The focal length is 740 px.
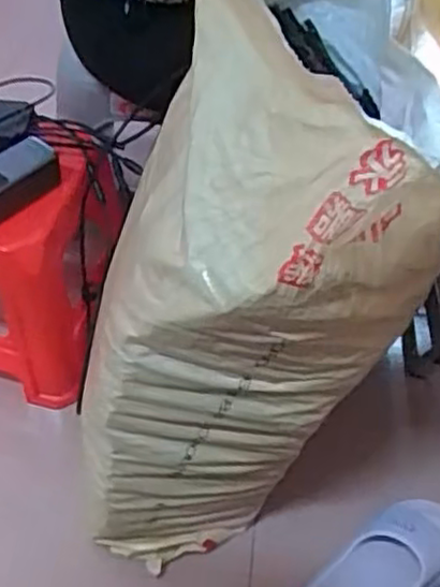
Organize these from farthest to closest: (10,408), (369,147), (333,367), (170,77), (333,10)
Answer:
(10,408) > (170,77) > (333,10) > (333,367) > (369,147)

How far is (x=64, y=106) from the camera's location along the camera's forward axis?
1071mm

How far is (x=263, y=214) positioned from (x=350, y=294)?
94 millimetres

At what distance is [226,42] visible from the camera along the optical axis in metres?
0.589

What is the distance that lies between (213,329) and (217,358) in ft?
0.163

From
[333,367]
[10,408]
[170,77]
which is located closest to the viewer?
[333,367]

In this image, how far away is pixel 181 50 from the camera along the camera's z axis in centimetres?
90.0

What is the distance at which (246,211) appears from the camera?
0.548m

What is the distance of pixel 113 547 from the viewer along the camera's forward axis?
35.46 inches

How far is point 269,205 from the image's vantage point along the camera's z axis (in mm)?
527

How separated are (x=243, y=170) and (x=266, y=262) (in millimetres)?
81

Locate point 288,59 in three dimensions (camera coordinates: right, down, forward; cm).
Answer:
(4.9, -16.9, 52.5)

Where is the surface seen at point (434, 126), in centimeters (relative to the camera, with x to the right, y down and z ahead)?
(18.3, -14.3, 63.1)

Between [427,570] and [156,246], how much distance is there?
0.514 m

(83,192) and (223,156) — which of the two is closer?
(223,156)

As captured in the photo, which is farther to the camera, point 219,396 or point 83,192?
point 83,192

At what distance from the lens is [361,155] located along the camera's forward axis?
0.463m

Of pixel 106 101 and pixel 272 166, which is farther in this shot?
pixel 106 101

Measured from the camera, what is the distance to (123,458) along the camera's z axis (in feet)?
2.555

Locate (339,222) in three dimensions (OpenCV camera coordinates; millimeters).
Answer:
(78, -46, 485)

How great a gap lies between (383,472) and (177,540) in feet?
1.350

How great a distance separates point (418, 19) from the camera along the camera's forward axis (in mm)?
913

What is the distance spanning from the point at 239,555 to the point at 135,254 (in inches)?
16.14
